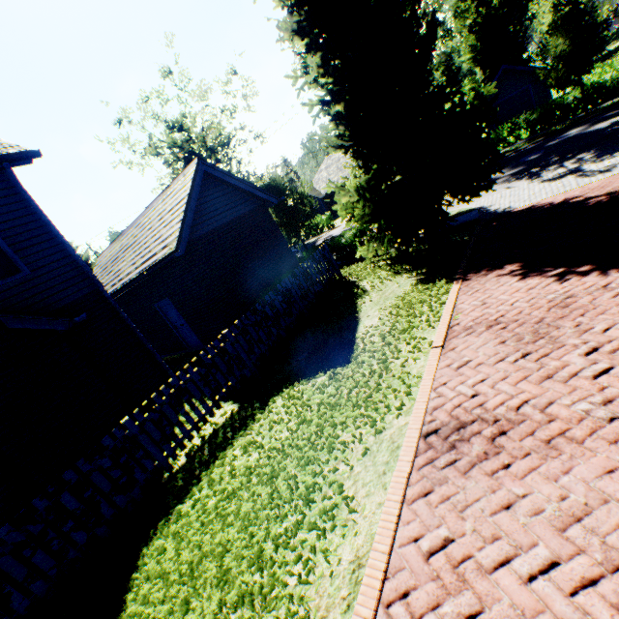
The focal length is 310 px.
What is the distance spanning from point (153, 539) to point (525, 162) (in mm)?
22369

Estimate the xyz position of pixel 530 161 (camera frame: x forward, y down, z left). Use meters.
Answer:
(17.09, -8.20, -12.21)

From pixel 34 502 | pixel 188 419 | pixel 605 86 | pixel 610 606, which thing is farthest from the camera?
pixel 605 86

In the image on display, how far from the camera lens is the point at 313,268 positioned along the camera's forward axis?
10.2 m

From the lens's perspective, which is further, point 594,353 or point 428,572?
point 594,353

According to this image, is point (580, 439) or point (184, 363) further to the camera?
point (184, 363)

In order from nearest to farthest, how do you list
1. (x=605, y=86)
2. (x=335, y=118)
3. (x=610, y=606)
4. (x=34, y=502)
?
(x=610, y=606) < (x=34, y=502) < (x=335, y=118) < (x=605, y=86)

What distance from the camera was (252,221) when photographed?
1273 cm

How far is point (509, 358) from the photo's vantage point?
4.39 metres

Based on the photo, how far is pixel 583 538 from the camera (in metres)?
2.35

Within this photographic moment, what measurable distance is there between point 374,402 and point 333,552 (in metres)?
2.19

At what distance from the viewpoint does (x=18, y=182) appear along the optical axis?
7.14 metres

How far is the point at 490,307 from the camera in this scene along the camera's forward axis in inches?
232

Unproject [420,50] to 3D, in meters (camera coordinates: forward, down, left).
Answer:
(9.80, -8.20, -3.51)

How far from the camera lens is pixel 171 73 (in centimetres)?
2978

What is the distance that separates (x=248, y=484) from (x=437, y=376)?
328 cm

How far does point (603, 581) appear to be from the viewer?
2111 mm

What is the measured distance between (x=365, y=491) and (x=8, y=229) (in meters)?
9.12

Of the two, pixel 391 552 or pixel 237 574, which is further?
pixel 237 574

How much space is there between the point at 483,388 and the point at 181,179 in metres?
11.4

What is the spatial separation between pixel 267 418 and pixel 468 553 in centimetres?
396

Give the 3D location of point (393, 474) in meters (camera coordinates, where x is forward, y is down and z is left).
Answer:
(3.56, 1.90, -0.96)

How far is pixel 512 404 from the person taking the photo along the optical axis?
3.68 m
